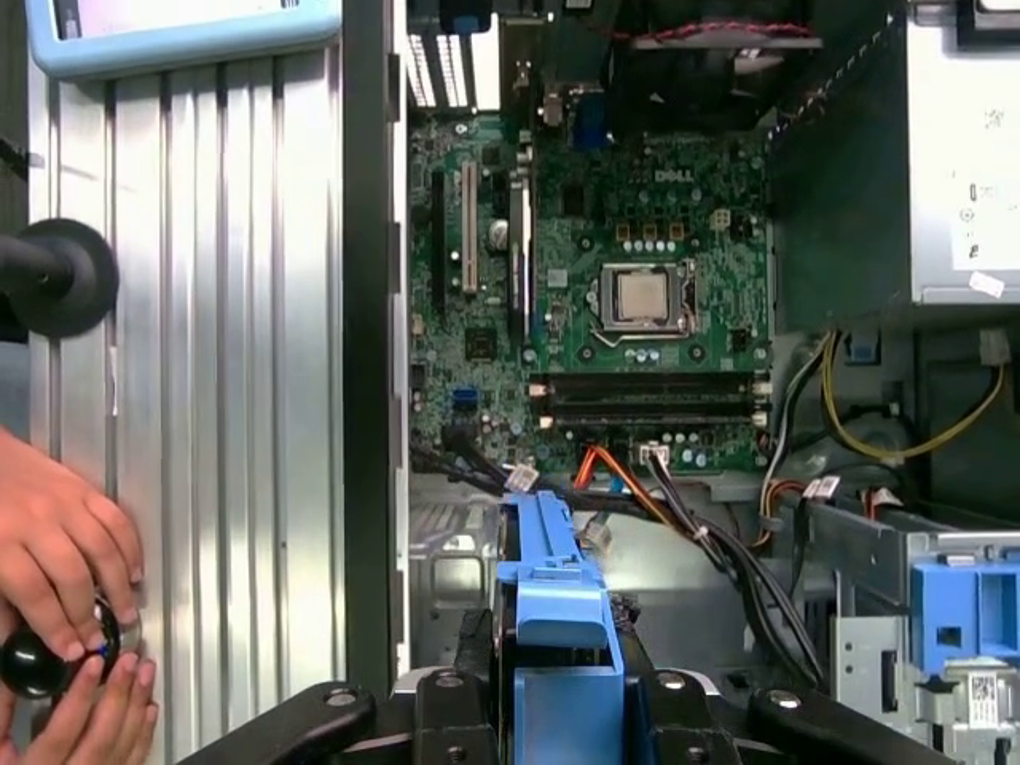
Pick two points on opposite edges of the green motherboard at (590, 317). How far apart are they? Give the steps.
Actual size ≈ 19.8 cm
Edges: (590, 149), (590, 440)
Size in pixels = 440 - 149 = 291 px
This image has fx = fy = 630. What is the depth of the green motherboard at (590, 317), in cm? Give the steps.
Depth = focal length · actual size / size in pixels = 630 · 19.8 / 291 = 42.9 cm
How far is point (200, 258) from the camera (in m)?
0.444
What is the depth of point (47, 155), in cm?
44.3
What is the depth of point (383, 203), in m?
0.271
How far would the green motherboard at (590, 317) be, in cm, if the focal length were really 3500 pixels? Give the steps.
Depth = focal length · actual size / size in pixels = 3500 · 19.8 / 291 = 238.1 cm
